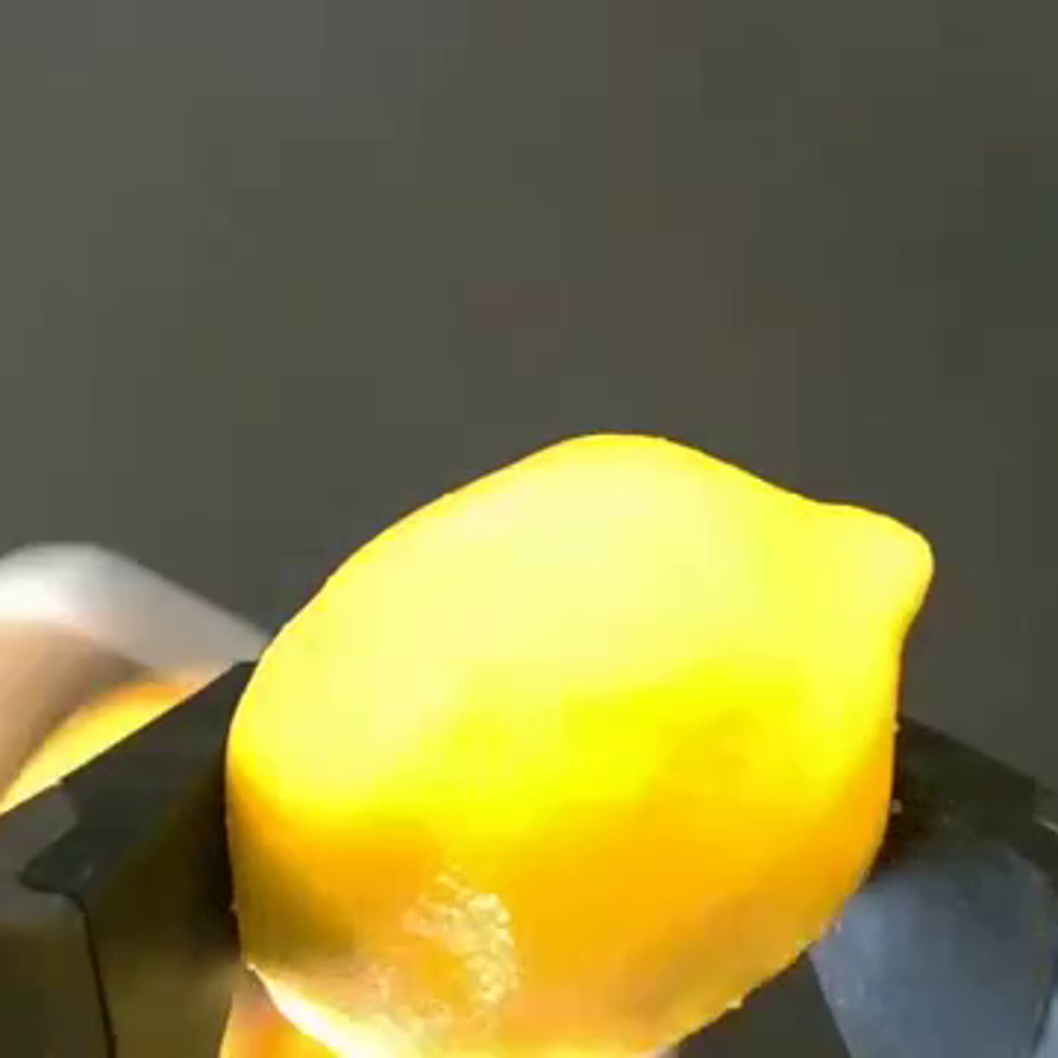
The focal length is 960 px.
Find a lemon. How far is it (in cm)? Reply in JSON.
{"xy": [568, 721], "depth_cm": 6.9}
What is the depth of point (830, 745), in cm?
7.0
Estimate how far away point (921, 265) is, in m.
0.25
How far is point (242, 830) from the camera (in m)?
0.08
